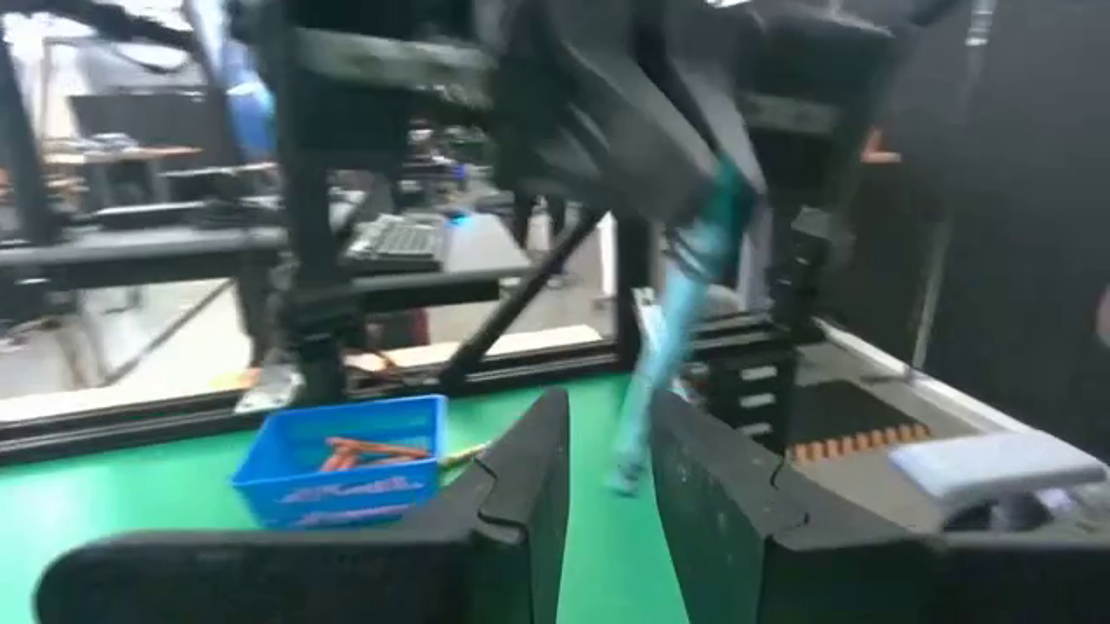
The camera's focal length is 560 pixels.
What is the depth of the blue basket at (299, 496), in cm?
45.0
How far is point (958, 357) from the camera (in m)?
2.308
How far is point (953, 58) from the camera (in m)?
2.173
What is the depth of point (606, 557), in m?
0.395
